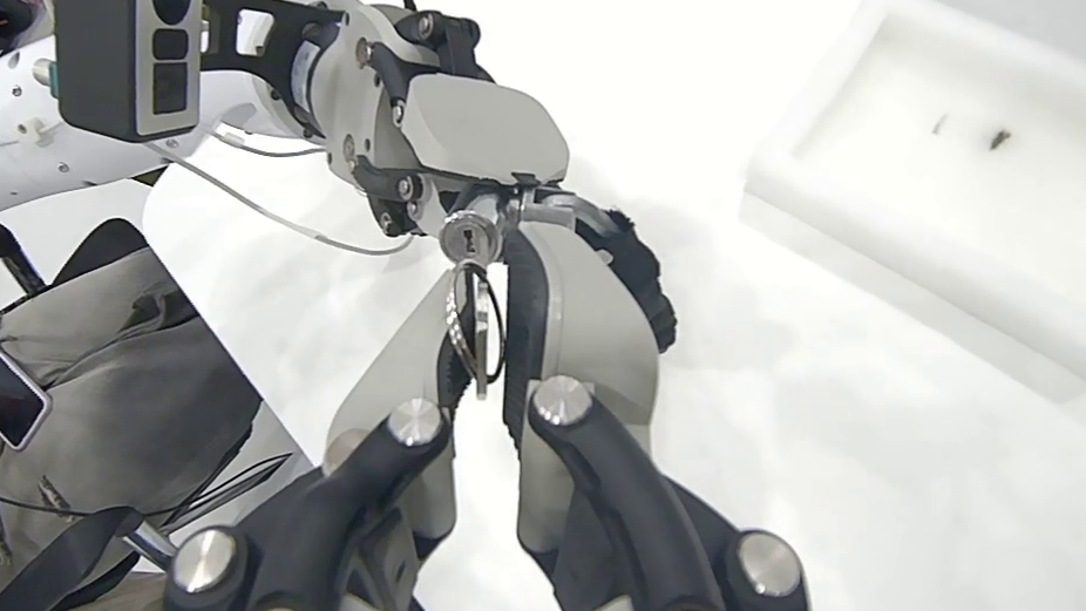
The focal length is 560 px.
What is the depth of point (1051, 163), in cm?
34.6
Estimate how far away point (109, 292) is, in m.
0.70
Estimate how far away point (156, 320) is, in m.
0.67
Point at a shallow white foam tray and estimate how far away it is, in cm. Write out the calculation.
Pixel: (1031, 189)
Edge pixels: (927, 319), (1061, 55)
Span in the image = √((1061 − 927)² + (319 − 55)²) = 296 px
Real span ≈ 18.6 cm
Distance = focal length × real span / span in the image = 560 × 18.6 / 296 = 35.2 cm
